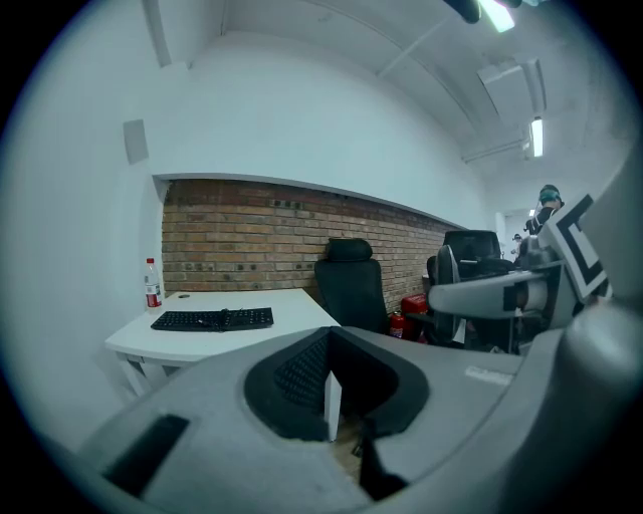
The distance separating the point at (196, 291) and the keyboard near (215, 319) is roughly 49 cm.
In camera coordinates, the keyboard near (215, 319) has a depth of 44 cm.
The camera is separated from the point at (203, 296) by 68 cm.
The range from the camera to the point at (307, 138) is 82 cm.
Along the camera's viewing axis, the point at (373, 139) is 103 cm out.
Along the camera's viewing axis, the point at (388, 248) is 130 cm out.
